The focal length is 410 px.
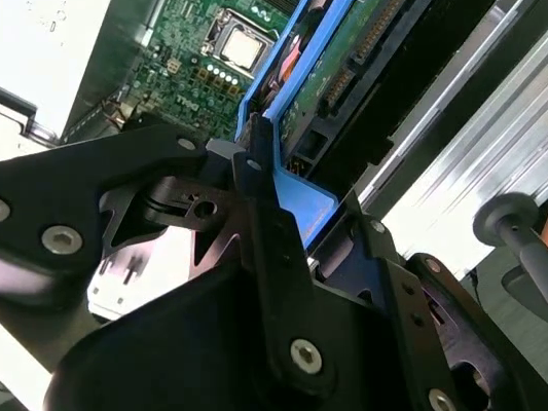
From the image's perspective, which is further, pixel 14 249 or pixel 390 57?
pixel 390 57

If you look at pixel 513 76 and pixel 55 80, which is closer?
pixel 55 80

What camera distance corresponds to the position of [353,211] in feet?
0.442

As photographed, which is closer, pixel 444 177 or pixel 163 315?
pixel 163 315

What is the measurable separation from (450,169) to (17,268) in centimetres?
51.9

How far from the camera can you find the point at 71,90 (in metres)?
0.299

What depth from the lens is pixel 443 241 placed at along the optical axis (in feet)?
1.854

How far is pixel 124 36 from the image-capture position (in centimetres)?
34.9

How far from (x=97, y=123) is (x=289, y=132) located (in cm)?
31.4

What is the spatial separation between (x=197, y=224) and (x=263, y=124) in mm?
56

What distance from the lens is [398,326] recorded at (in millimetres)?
85

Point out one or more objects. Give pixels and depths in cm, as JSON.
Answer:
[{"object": "disk", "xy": [349, 58], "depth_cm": 11.8}]

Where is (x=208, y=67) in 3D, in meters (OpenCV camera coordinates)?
(-0.069, -0.145, 0.420)

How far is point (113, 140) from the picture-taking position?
9.4 centimetres

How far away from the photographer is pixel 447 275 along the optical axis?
0.121 meters

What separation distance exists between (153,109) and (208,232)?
14.95 inches

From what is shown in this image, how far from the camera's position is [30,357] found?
0.199 feet

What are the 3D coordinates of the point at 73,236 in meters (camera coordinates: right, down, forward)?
(-0.034, 0.005, 0.068)
